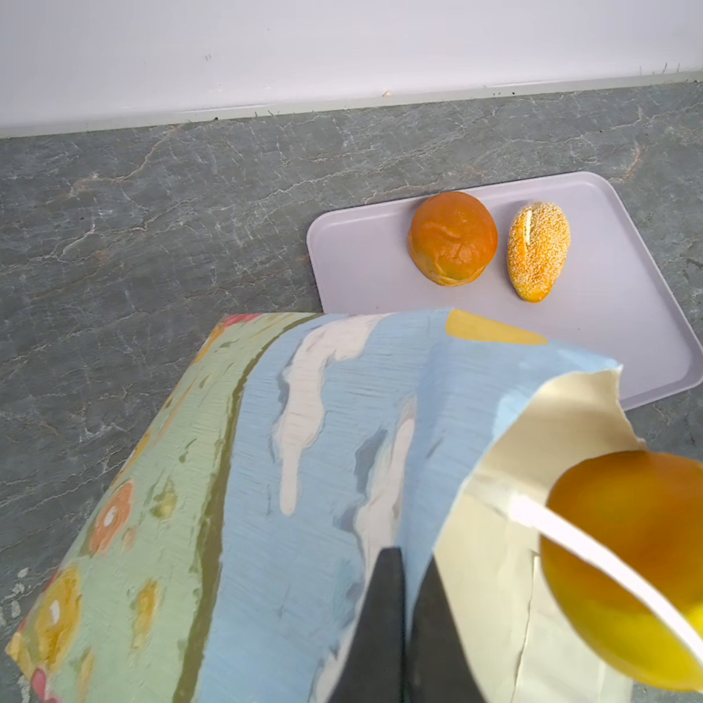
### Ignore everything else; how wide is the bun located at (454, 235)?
Roughly 9.0 cm

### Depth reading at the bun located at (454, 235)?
Roughly 38.7 cm

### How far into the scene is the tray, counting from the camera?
Roughly 43.6 cm

